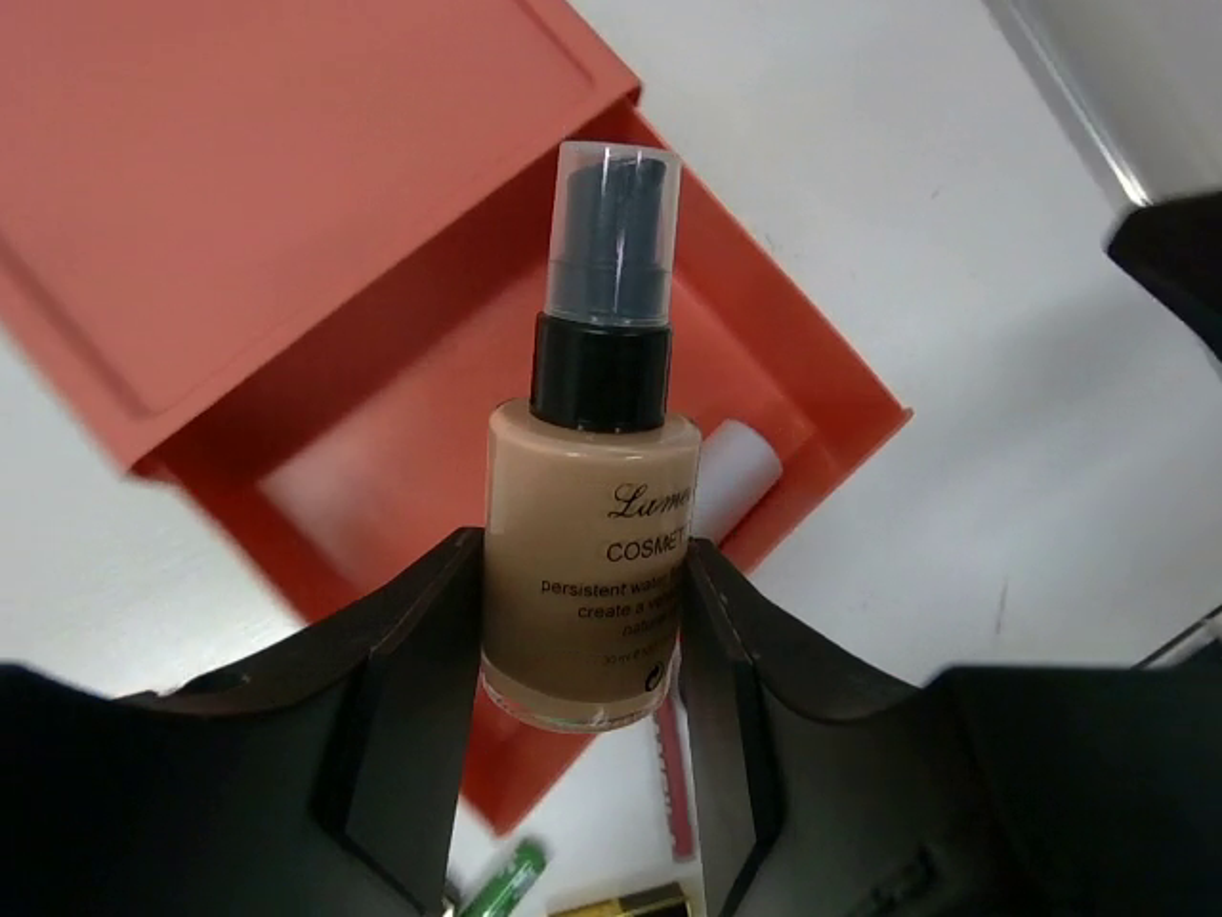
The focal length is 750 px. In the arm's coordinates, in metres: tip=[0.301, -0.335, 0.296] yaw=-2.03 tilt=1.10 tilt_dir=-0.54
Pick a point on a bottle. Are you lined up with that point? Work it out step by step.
Bottle: at (594, 461)
Spot straight below the gripper: (580, 549)
Gap right in the image ≈ -0.002 m
Gap up in the image ≈ 0.010 m
Image right, in the arm's axes = (cos(yaw), sin(yaw)) = (cos(-2.03), sin(-2.03)) = (-0.443, -0.896)
Image up, in the arm's axes = (-sin(yaw), cos(yaw)) = (0.896, -0.443)
Move = gap right × image right + gap up × image up = -0.002 × (-0.443, -0.896) + 0.010 × (0.896, -0.443) = (0.010, -0.003) m
Goal = tip + move = (0.301, -0.335) + (0.010, -0.003) = (0.311, -0.338) m
Distance to move = √(0.010² + (-0.003)²) = 0.010 m
Lined up (within 0.02 m)? 0.010 < 0.02, so yes
